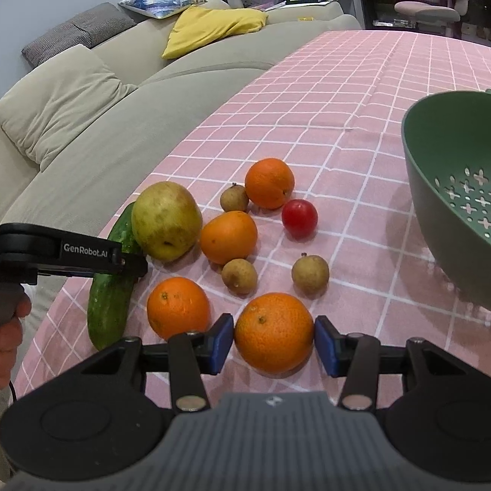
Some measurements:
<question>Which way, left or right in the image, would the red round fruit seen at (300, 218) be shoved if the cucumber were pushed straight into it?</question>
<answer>Right</answer>
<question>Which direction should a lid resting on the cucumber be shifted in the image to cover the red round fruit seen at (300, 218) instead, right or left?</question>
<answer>Right</answer>
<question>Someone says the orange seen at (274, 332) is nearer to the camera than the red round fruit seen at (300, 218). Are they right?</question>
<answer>Yes</answer>
